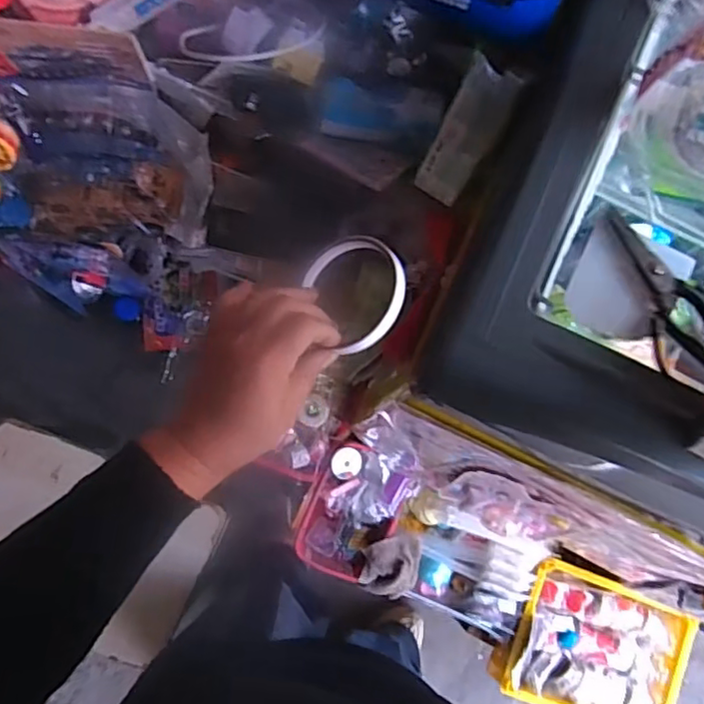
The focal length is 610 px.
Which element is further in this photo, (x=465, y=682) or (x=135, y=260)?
(x=465, y=682)

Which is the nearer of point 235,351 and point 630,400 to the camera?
point 235,351

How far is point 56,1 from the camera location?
1.694 feet

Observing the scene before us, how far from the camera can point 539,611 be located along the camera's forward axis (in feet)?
3.263

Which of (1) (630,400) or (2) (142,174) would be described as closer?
(1) (630,400)

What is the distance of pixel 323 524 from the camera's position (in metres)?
0.971

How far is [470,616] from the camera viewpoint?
39.15 inches

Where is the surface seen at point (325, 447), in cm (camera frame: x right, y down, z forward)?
(-4.3, 15.9, 98.3)

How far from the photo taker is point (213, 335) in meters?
0.407

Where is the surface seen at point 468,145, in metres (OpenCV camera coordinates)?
(0.109, -0.189, 0.577)

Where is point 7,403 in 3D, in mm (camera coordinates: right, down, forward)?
(-688, 108, 1214)

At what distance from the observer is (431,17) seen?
22.18 inches

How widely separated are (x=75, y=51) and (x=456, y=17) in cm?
31.9

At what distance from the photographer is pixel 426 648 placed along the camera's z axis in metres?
1.234

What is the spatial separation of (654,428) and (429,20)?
1.322 feet

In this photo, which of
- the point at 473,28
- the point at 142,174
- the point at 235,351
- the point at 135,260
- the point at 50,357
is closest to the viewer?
the point at 235,351

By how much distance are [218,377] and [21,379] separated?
3.235 feet

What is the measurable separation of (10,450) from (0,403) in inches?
18.38

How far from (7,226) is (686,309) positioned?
70.0 cm

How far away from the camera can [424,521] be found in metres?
1.011

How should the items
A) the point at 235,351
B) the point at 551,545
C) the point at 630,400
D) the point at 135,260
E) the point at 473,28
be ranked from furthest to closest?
1. the point at 135,260
2. the point at 551,545
3. the point at 473,28
4. the point at 630,400
5. the point at 235,351

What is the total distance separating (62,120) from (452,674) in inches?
46.53

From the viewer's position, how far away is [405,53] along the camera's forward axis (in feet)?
1.919
